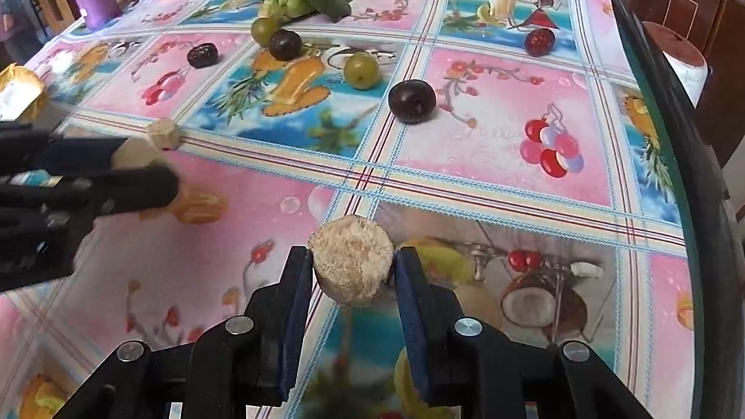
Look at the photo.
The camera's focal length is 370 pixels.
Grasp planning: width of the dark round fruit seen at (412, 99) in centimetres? 2.7
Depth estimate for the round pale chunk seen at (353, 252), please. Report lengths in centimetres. 11.8
